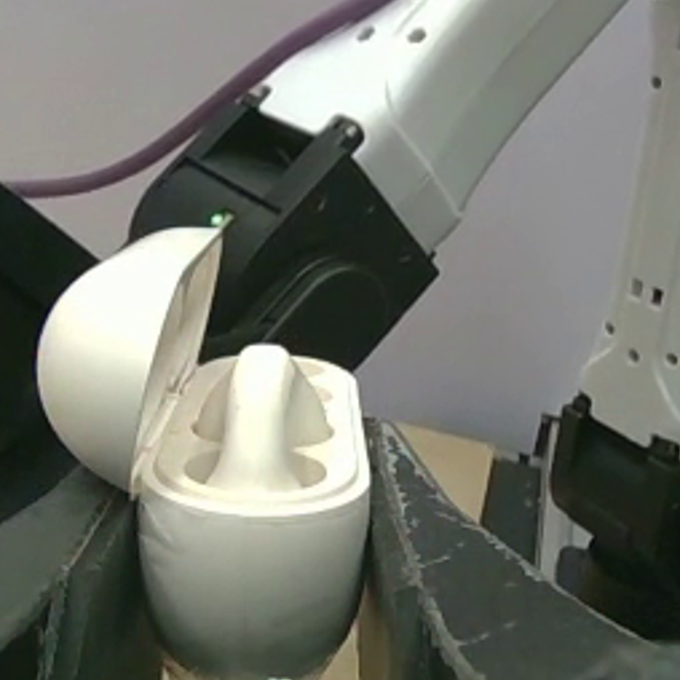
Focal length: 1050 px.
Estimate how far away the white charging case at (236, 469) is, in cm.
11.1
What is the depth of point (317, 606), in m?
0.102
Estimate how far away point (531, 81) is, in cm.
32.2
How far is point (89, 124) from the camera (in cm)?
82.9
